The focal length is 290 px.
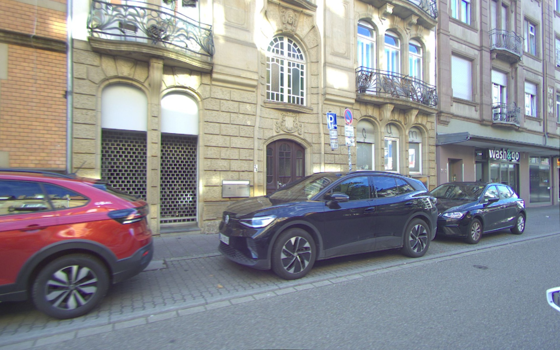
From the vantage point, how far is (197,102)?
765cm

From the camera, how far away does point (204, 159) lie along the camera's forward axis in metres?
7.54

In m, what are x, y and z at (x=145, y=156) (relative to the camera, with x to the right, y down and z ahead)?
(-3.27, -0.47, 6.91)

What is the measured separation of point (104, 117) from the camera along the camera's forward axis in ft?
22.0

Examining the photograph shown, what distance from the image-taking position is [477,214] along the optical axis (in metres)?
7.10

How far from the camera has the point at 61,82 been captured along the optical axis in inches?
242

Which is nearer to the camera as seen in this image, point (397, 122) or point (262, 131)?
point (262, 131)

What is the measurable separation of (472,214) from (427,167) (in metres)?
5.50

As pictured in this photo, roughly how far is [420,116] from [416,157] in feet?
5.43

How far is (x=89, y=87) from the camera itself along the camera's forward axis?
635cm

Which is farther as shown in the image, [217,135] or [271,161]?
[271,161]

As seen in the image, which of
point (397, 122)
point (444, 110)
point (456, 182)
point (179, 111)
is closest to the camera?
point (179, 111)

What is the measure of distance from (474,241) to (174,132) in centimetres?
800

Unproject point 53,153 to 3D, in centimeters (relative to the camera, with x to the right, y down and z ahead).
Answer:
(-482, -47, 606)

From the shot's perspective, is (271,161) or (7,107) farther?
(271,161)

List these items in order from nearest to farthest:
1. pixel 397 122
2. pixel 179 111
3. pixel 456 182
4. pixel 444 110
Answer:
1. pixel 179 111
2. pixel 397 122
3. pixel 444 110
4. pixel 456 182

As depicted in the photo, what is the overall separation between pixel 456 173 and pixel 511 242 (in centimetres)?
712

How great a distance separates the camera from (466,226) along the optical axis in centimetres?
678

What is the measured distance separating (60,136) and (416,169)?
1223cm

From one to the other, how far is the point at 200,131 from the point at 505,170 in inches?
636

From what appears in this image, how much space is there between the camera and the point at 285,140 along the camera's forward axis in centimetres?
922

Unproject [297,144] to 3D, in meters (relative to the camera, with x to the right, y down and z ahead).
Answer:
(0.50, -1.04, 9.46)

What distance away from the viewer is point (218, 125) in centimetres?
775
